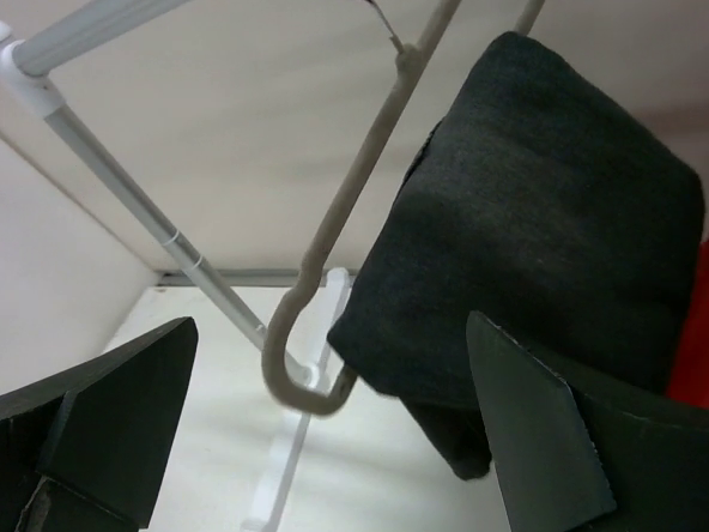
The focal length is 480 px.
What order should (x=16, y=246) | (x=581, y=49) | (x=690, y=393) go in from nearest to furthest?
(x=690, y=393) → (x=581, y=49) → (x=16, y=246)

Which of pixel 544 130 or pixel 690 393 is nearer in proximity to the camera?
pixel 544 130

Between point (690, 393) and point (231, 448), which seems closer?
point (690, 393)

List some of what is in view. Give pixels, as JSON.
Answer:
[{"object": "trousers", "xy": [537, 225]}]

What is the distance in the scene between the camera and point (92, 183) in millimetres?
829

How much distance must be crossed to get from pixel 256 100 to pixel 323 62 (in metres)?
0.110

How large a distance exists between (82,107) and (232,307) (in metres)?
0.434

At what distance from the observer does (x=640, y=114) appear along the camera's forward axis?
432 millimetres

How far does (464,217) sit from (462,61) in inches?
12.17

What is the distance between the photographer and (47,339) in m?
0.844

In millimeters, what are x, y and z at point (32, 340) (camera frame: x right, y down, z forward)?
(-572, 133, 824)

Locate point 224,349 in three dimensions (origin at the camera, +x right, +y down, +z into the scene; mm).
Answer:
(-207, 132, 749)

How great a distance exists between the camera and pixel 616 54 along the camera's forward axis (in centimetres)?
40.0

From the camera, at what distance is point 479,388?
140 millimetres

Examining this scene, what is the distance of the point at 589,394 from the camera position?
82 millimetres

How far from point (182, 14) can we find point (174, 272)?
59.6 cm

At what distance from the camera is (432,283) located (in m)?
0.202

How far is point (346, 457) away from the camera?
530 mm
